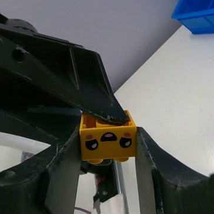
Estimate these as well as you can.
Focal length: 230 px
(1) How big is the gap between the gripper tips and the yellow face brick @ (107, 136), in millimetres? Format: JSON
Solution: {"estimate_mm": 14}
